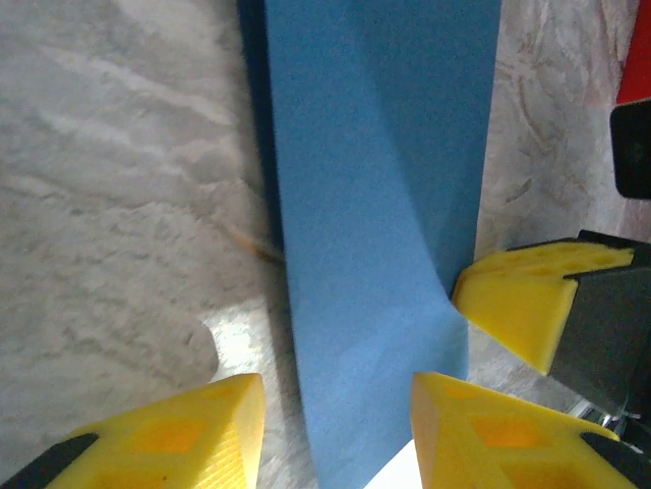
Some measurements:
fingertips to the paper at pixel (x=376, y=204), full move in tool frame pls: 1.2 centimeters right, 3.2 centimeters up, 4.2 centimeters forward.
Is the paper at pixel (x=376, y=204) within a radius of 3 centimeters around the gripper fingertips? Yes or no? No.
